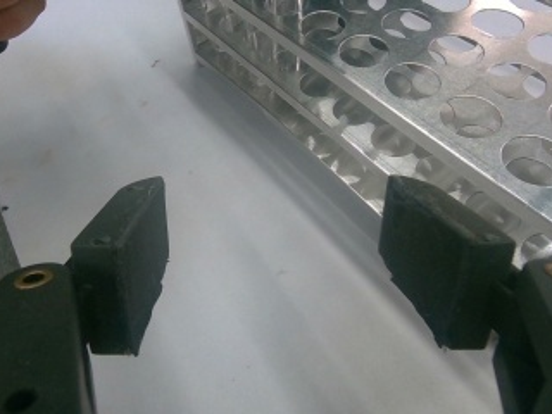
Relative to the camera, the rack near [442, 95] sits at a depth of 13 centimetres.
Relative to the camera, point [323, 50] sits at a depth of 15 centimetres.
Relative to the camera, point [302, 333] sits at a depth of 16 centimetres.
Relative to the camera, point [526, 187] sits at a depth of 11 centimetres.
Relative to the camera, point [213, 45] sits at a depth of 22 centimetres.
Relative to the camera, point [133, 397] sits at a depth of 15 centimetres.
